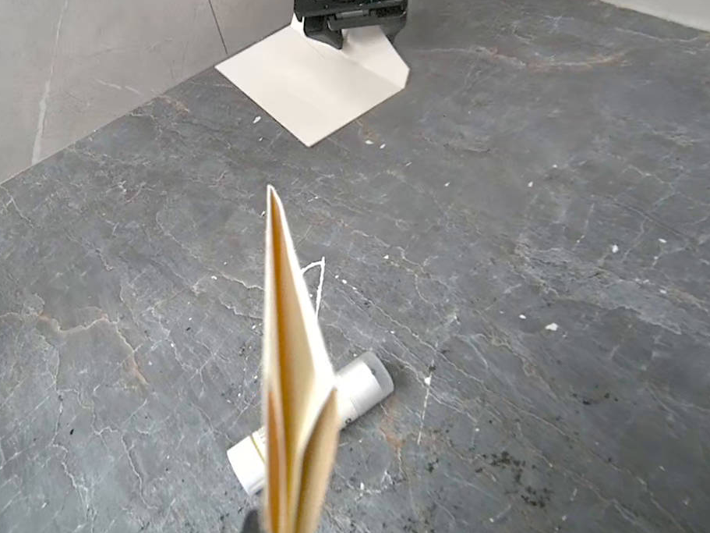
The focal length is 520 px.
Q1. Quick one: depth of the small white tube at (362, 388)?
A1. ~297 millimetres

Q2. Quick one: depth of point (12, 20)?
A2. ~533 millimetres

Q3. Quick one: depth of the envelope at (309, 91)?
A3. ~531 millimetres

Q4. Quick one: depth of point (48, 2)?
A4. ~544 millimetres

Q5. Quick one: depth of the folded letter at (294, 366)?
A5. ~94 millimetres

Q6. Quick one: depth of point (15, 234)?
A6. ~472 millimetres

